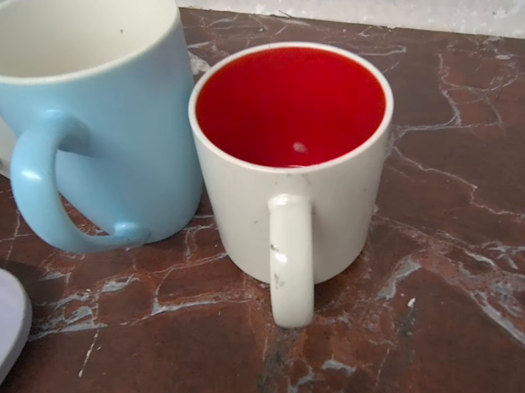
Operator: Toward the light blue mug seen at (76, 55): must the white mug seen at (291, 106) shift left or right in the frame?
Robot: Left.
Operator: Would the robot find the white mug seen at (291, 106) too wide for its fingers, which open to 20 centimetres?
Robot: No.
